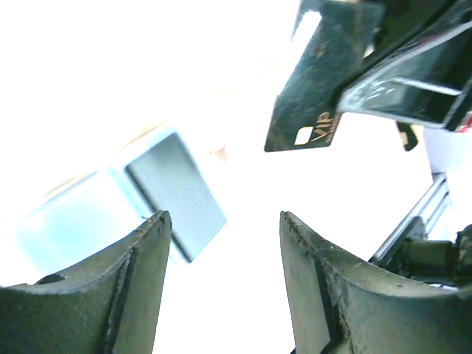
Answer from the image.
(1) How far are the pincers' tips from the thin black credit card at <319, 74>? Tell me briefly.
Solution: The thin black credit card at <319, 74> sits 0.095 meters from the gripper's fingertips.
